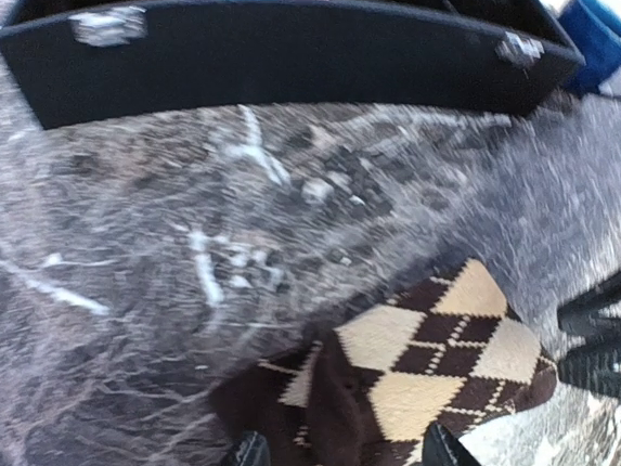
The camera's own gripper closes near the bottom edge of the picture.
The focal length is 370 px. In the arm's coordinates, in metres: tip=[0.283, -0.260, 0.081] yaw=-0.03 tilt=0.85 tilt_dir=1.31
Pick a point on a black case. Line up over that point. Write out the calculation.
Black case: pixel (463, 48)
Where the gripper would land: (309, 428)
Error right in the picture ≈ 0.075 m
Error up in the picture ≈ 0.190 m
Picture right, in the arm's axes = (cos(yaw), sin(yaw)) = (cos(-0.03), sin(-0.03)) = (1.000, -0.030)
Picture up, in the arm's axes = (-sin(yaw), cos(yaw)) = (0.030, 1.000)
Move = error right × picture right + error up × picture up = 0.075 × (1.000, -0.030) + 0.190 × (0.030, 1.000) = (0.081, 0.188) m
Target = tip + move = (0.283, -0.260) + (0.081, 0.188) = (0.364, -0.072) m
Distance to move = √(0.081² + 0.188²) = 0.205 m
Lined up before moving (within 0.02 m)? 0.205 ≥ 0.02, so no
